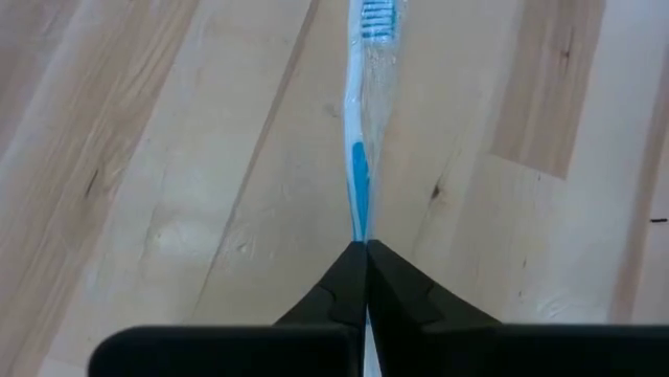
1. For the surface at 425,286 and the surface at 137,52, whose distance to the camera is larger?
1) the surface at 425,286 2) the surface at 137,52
2) the surface at 137,52
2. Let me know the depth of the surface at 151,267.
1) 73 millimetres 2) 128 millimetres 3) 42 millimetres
2) 128 millimetres
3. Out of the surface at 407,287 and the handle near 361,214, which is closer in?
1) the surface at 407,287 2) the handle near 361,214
1) the surface at 407,287
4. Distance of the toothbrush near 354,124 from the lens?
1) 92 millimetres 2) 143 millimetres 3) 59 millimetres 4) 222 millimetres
2) 143 millimetres
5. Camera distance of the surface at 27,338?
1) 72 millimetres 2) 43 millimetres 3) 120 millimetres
3) 120 millimetres
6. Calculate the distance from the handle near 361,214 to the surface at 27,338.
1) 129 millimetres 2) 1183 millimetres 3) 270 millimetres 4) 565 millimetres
1) 129 millimetres
